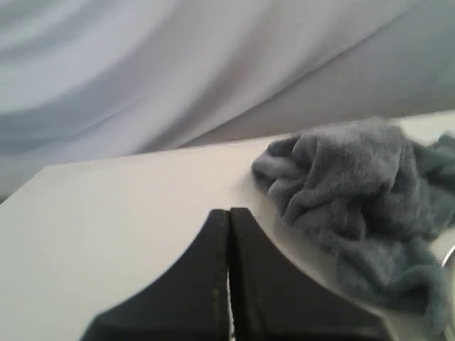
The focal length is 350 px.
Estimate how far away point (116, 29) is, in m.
0.999
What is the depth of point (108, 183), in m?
0.648
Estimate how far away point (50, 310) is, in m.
0.389
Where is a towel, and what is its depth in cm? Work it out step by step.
Pixel: (367, 192)
Edges: (282, 217), (445, 228)
Size in the image = sqrt((445 - 282)^2 + (228 - 217)^2) = 163 px
Real size ≈ 17.9 cm
Depth = focal length * real size / size in the image = 350 * 17.9 / 163 = 38.4 cm
